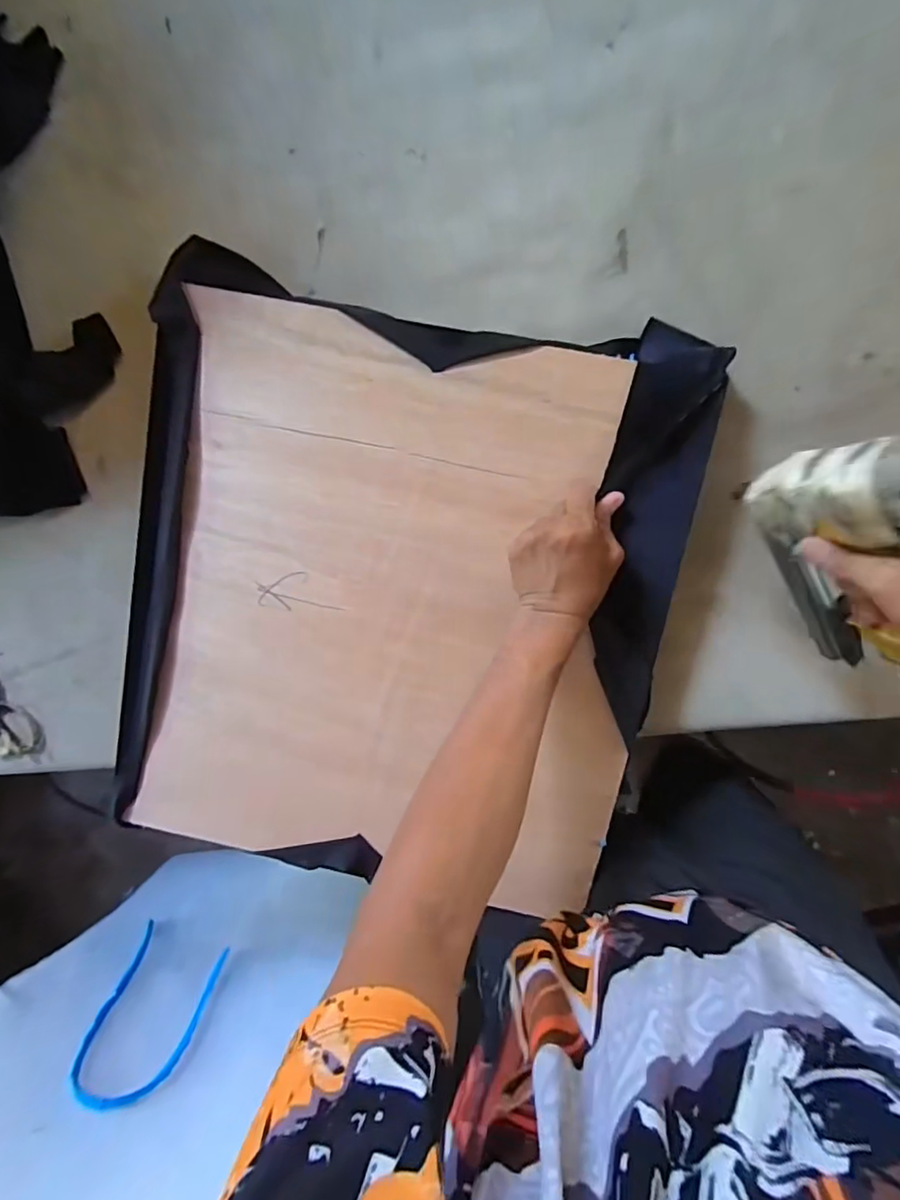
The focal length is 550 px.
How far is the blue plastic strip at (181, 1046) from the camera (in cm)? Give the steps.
Opposite edges: (229, 948), (79, 1103)
Actual size ≈ 44.0 cm
Apparent size = √((229 - 79)² + (1103 - 948)²) = 216 px
Depth = focal length × actual size / apparent size = 550 × 44.0 / 216 = 112.0 cm
